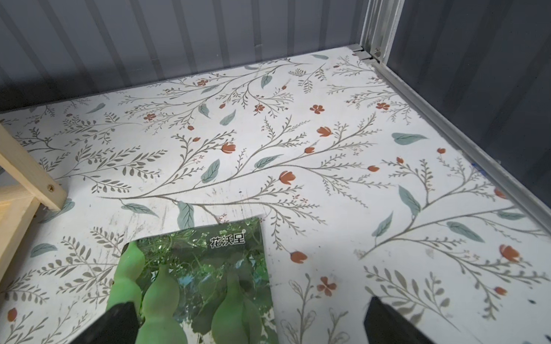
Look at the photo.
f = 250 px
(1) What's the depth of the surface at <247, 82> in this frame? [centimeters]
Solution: 36.2
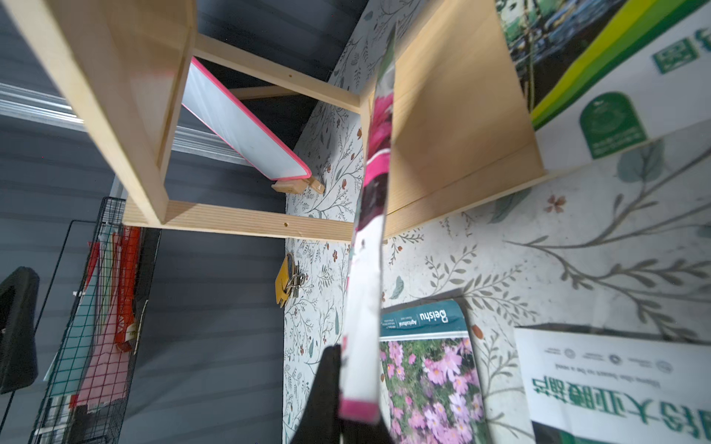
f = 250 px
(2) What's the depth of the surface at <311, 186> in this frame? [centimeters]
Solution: 45.4
